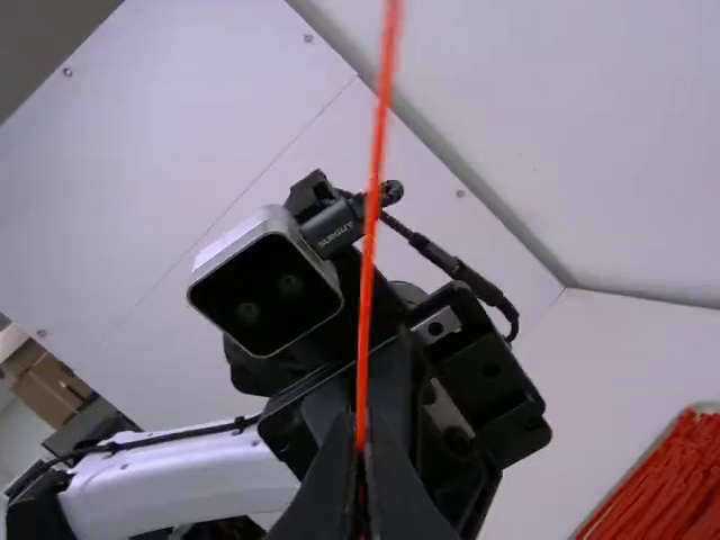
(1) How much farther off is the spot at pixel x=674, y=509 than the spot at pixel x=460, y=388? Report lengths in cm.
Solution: 26.1 cm.
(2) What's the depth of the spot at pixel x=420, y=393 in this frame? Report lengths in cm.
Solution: 14.1 cm.
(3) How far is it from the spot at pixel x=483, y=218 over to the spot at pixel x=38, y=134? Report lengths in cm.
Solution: 84.7 cm.
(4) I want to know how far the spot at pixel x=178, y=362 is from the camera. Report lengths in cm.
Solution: 83.2 cm.
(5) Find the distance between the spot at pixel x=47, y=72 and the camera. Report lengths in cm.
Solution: 90.9 cm.
